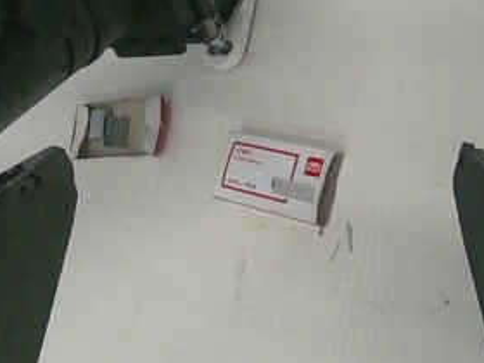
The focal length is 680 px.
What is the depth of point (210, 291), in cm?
37.5
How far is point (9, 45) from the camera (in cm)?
25.5
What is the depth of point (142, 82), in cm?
44.3
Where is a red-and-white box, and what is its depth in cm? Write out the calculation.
Pixel: (272, 175)
Endpoints: (268, 209), (285, 140)
Size in the image = √((285 - 268)² + (209 - 140)²) = 71 px
Actual size ≈ 3.7 cm
Distance = focal length × actual size / size in the image = 680 × 3.7 / 71 = 35.4 cm
